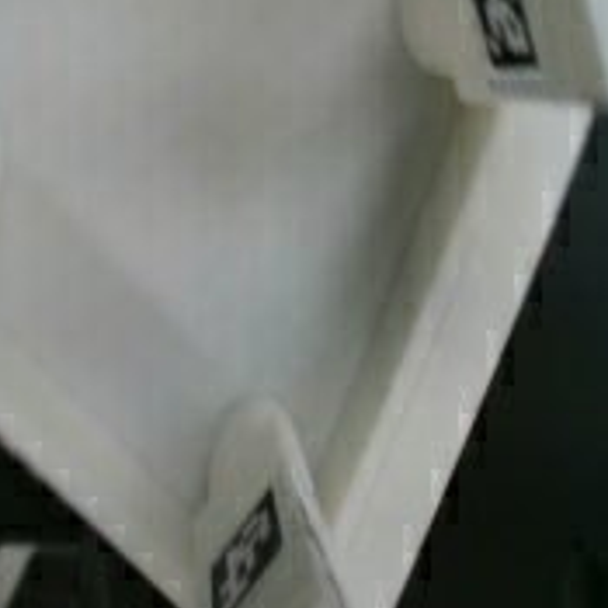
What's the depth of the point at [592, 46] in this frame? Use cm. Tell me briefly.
Relative to the camera, the point at [592, 46] sits at a depth of 9.9 centimetres.
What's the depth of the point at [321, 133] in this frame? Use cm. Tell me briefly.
Relative to the camera, the point at [321, 133] sits at a depth of 18.8 centimetres.
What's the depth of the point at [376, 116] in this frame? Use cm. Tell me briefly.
Relative to the camera, the point at [376, 116] sits at a depth of 19.1 centimetres.
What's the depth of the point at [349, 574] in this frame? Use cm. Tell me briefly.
Relative to the camera, the point at [349, 574] sits at a depth of 18.0 centimetres.
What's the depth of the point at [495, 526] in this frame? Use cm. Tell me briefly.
Relative to the camera, the point at [495, 526] sits at a depth of 21.7 centimetres.
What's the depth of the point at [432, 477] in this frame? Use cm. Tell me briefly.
Relative to the camera, the point at [432, 477] sits at a depth of 18.1 centimetres.
